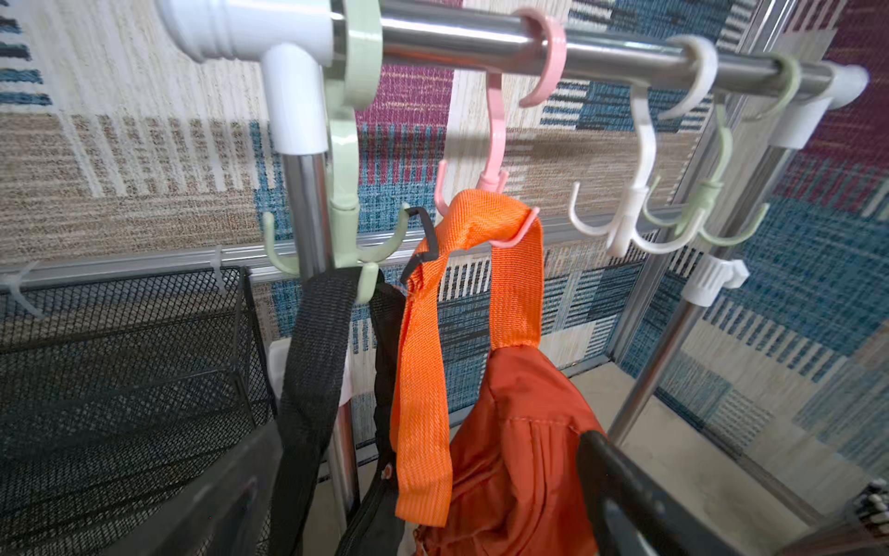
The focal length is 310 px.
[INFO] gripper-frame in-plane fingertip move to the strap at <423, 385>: 3 millimetres to the left and 46 millimetres down
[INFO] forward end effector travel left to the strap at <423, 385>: 67 millimetres
